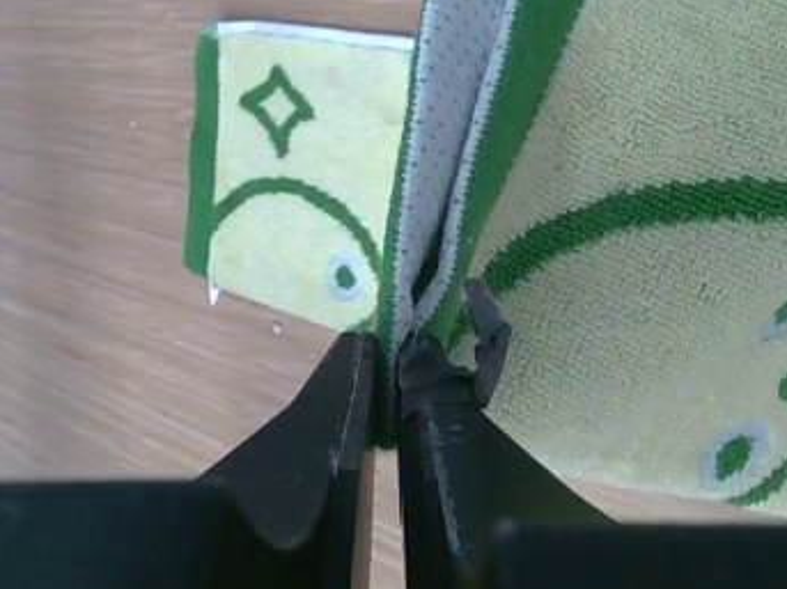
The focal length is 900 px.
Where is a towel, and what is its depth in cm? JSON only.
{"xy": [297, 124], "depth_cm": 38.1}
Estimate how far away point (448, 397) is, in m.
0.113
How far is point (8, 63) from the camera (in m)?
0.540
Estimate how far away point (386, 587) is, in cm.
40.1
